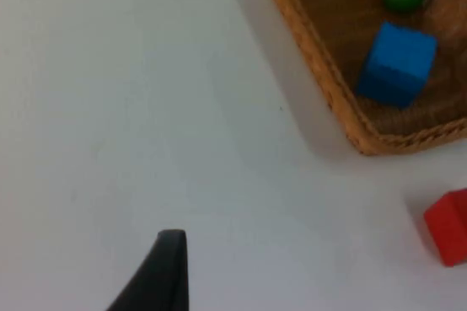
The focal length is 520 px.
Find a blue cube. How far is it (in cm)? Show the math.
Pixel: (396, 68)
Opposite edges: (384, 104), (410, 30)
Size in pixels = sqrt((410 - 384)**2 + (104 - 30)**2) = 78 px
Physical size ~ 7.1 cm
Depth = focal length * physical size / size in pixels = 520 * 7.1 / 78 = 47.3 cm
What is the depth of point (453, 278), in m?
0.430
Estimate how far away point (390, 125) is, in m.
0.486
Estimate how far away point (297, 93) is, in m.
0.518
